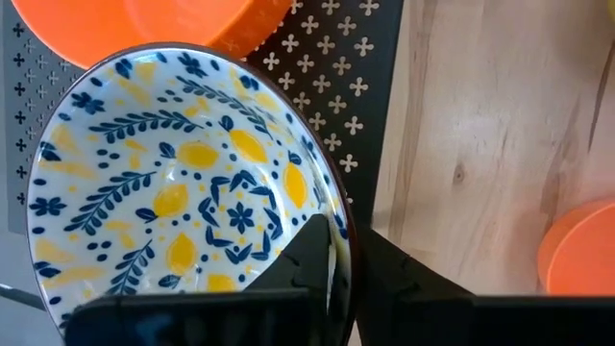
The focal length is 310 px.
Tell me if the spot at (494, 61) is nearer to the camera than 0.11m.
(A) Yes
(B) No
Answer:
B
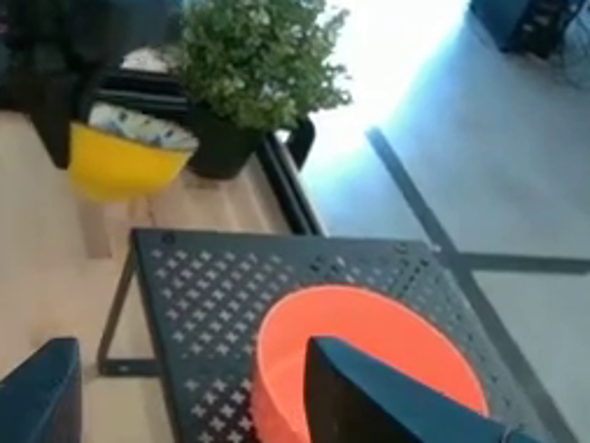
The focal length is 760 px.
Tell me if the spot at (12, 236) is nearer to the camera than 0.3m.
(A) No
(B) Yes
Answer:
A
